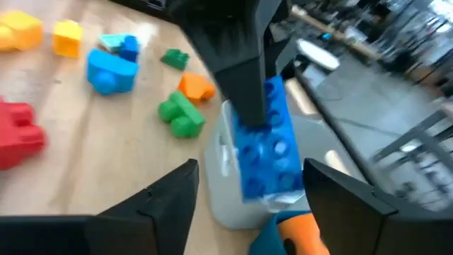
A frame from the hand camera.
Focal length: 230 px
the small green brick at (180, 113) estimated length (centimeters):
6.4
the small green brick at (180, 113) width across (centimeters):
4.2
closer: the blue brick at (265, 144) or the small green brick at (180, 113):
blue brick
